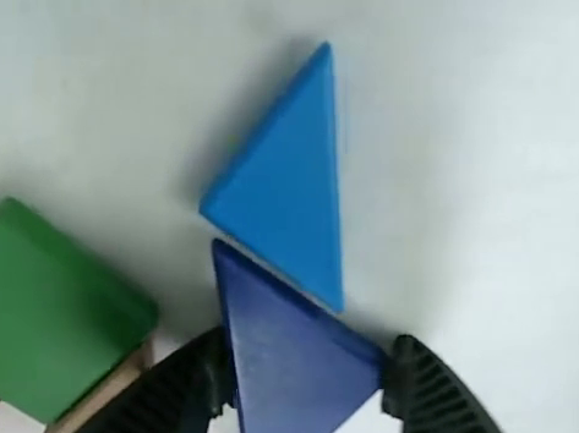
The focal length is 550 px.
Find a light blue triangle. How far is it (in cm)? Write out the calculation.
Position in the image: (284, 187)
Edge pixels: (211, 182), (338, 177)
Size in the image = √((338 - 211)² + (182 - 177)²) = 127 px
Actual size ≈ 2.3 cm
Depth = focal length × actual size / size in the image = 550 × 2.3 / 127 = 10.0 cm
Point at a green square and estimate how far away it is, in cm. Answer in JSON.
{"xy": [23, 308], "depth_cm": 10.4}
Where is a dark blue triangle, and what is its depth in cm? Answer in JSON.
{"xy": [298, 389], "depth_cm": 11.8}
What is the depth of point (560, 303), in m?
0.123
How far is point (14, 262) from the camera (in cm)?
9.9
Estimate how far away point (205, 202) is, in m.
0.098
